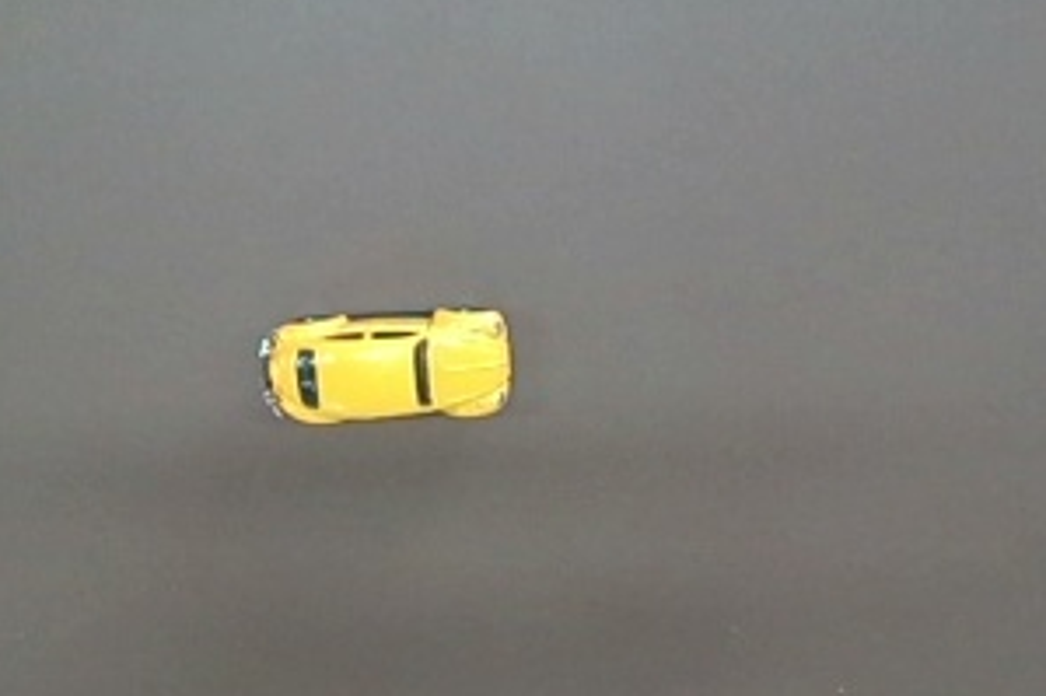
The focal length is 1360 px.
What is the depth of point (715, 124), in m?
0.591
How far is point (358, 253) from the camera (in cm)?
60.3
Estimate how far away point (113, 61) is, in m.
0.581
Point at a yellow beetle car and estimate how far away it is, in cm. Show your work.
Location: (348, 368)
Endpoints: (264, 369), (509, 362)
Apparent size = sqrt((509 - 264)^2 + (369 - 362)^2) = 245 px
Real size ≈ 10.7 cm
Depth = focal length * real size / apparent size = 1360 * 10.7 / 245 = 59.4 cm
